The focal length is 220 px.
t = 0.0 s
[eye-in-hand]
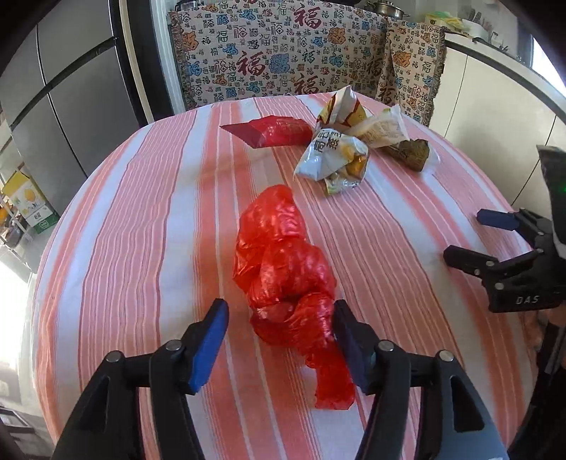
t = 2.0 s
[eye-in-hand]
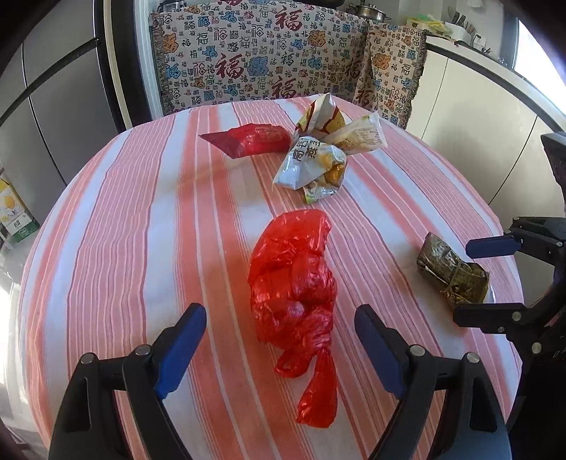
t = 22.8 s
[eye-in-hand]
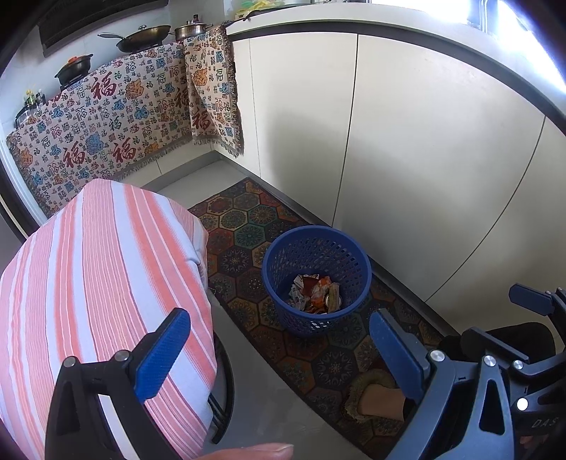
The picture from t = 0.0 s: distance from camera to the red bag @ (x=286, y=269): 11.1 cm
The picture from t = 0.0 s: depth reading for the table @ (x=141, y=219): 18.5 cm
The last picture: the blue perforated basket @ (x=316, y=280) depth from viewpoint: 65.0 cm
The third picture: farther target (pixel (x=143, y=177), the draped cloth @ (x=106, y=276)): Pixel (x=143, y=177)
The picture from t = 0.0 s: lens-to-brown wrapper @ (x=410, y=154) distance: 21.0 cm
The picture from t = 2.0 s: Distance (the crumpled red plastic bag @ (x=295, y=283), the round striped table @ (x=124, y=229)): 17.0 cm
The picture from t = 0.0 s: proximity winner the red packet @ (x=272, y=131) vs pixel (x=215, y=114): The red packet @ (x=272, y=131)
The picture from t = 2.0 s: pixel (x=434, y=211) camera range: 20.3 cm
